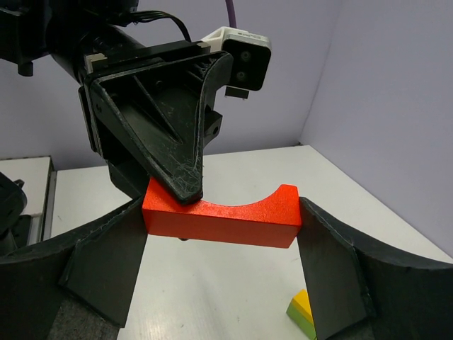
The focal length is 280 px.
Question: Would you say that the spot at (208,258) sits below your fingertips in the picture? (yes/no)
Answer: Yes

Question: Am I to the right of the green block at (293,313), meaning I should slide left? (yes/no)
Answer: No

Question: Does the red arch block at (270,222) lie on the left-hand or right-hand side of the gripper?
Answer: right

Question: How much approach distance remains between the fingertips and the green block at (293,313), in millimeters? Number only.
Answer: 14

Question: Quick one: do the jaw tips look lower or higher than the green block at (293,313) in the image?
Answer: Higher

